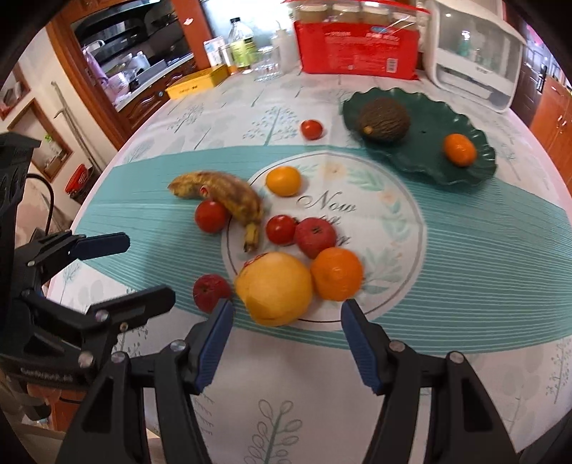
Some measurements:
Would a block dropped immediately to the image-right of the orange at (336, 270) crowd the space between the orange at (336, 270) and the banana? No.
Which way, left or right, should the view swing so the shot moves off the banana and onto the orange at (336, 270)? Right.
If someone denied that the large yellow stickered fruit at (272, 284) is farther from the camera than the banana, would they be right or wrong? Right.
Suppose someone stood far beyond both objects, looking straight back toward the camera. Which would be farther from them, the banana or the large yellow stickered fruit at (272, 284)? The large yellow stickered fruit.
